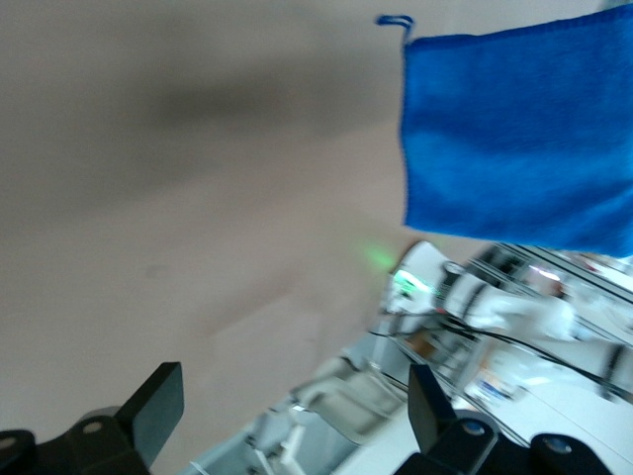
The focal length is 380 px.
Give a pixel on the towel, and its distance along the optical axis in cm. (518,138), 31.4 cm
